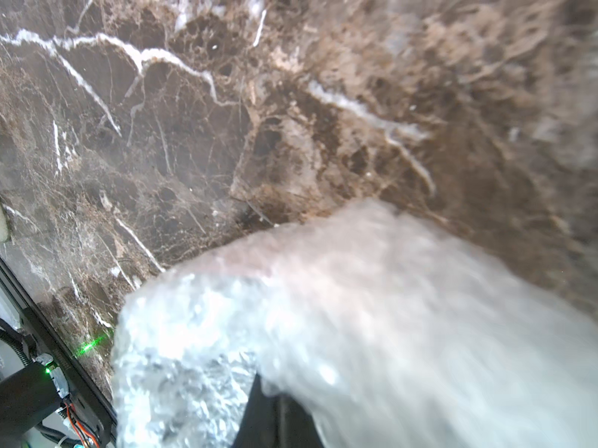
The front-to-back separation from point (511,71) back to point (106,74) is 7.1 centimeters.
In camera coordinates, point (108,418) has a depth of 27.4 centimeters.
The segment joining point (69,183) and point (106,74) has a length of 10.4 centimeters.
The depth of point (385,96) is 9.2 centimeters.
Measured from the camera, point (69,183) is 19.8 centimeters away.
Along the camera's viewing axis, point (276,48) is 10.4 centimeters out.
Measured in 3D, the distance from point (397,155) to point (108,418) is 39.2 centimeters.
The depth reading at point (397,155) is 9.5 centimeters.
